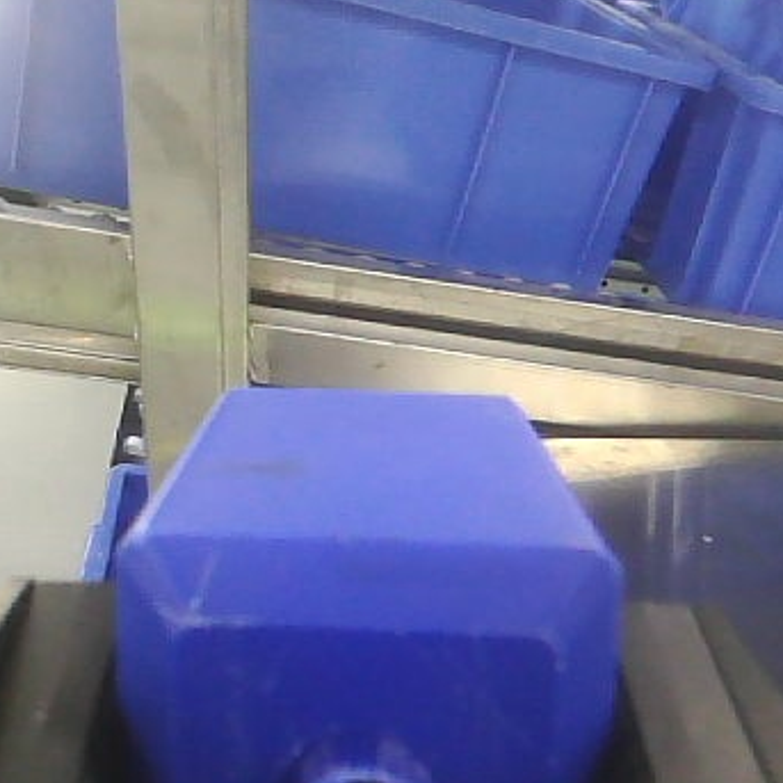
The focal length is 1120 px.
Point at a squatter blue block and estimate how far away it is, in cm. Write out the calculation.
Position in the image: (370, 587)
Edge pixels: (120, 679), (613, 692)
Size in pixels = √((613 − 120)² + (692 − 679)²) = 493 px
Actual size ≈ 4.1 cm
Distance from the camera = focal length × actual size ÷ size in pixels = 1120 × 4.1 ÷ 493 = 9.3 cm
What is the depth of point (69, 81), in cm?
66.0
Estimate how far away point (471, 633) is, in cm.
8.6
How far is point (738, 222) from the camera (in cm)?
72.7
